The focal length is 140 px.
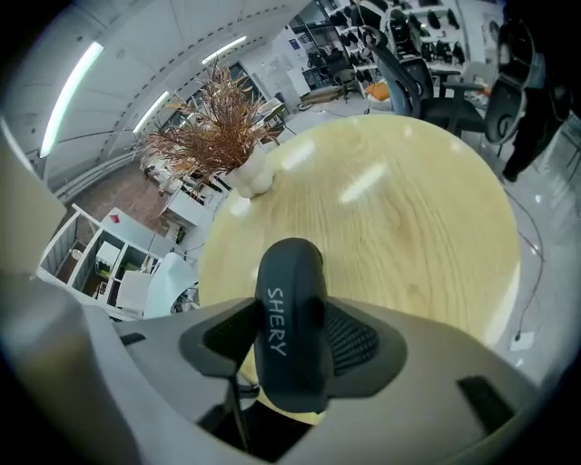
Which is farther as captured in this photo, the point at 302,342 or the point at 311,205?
the point at 311,205

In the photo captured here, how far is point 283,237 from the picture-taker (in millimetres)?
204

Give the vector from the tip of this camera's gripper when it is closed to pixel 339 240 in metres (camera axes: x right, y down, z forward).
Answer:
(0.066, -0.040, 0.050)

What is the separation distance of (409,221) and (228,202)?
1.343 ft

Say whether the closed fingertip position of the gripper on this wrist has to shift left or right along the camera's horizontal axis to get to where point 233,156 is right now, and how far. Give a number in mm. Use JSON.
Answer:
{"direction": "left", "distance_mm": 92}

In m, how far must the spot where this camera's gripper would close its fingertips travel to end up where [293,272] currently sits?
0.021

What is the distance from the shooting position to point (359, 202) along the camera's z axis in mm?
166

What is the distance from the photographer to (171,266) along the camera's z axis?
62.9 centimetres

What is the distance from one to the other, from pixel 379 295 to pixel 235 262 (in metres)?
0.220

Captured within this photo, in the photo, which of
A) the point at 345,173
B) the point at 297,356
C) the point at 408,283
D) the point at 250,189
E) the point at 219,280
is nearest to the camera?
the point at 297,356

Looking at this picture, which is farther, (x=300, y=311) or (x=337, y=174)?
(x=337, y=174)

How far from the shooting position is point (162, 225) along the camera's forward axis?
267.5 cm

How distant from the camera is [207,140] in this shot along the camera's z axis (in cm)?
17.3

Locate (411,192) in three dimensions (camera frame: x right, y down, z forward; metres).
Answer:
(0.150, -0.046, 0.133)

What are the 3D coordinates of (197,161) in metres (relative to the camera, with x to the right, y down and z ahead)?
(-0.160, -0.118, 0.196)

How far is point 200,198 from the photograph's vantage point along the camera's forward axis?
304.9cm

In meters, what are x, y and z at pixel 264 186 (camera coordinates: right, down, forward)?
(-0.054, -0.091, 0.281)

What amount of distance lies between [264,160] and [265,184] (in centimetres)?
5.1

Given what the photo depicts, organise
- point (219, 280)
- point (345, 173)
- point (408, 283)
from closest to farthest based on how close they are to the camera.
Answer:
point (408, 283), point (345, 173), point (219, 280)

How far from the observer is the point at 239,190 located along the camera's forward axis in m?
0.286

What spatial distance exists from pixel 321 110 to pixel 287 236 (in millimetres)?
3598

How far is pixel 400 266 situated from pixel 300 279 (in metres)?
0.099

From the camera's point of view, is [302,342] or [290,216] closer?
[302,342]

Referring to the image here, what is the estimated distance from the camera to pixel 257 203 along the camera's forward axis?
288 mm

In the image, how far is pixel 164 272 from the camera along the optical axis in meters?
0.609

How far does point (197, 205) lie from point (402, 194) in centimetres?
334.0

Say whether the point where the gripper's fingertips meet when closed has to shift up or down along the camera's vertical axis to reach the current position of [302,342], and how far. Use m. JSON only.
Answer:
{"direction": "down", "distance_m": 0.026}
